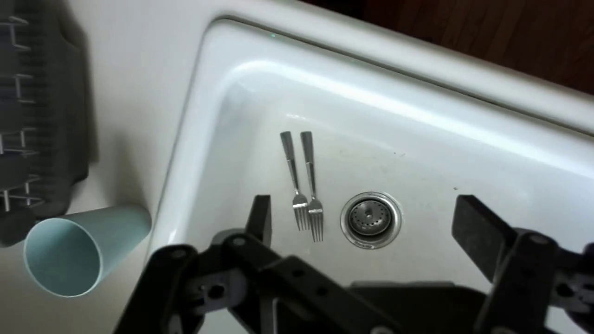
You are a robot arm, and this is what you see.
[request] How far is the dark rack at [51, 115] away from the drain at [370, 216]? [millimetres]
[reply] About 533 millimetres.
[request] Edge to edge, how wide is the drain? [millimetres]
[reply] About 115 millimetres.
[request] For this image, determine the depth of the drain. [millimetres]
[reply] About 660 millimetres.
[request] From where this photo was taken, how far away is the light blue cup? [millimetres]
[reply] About 410 millimetres.
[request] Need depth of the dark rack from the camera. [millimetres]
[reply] About 439 millimetres.
